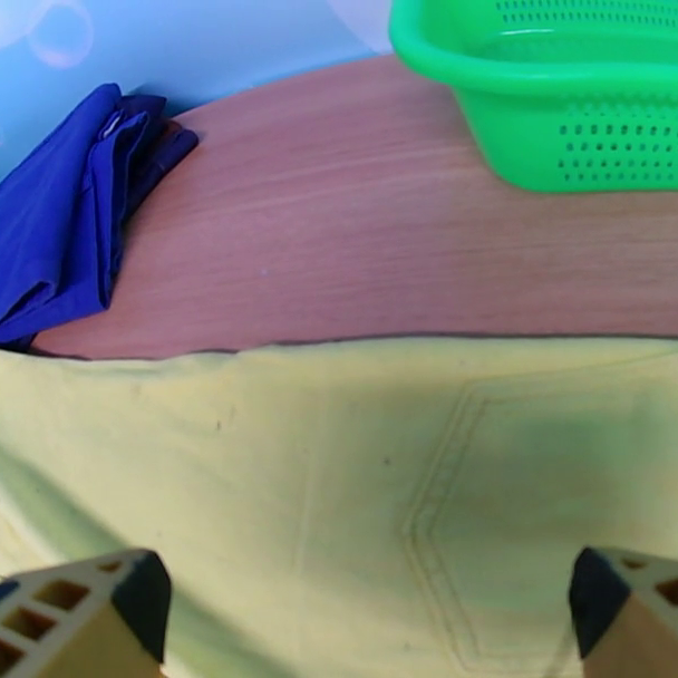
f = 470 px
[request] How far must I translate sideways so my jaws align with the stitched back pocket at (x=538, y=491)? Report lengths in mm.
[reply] To be in line with the stitched back pocket at (x=538, y=491), the fingertips should slide 58 mm right.
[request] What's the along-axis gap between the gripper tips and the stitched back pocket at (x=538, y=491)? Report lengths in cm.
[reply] Measured along the approach axis, the fingertips are short of the stitched back pocket at (x=538, y=491) by 5.9 cm.
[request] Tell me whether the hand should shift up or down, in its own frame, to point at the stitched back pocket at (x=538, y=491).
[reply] In the end effector's frame, pointing straight at the stitched back pocket at (x=538, y=491) requires the gripper to move down.
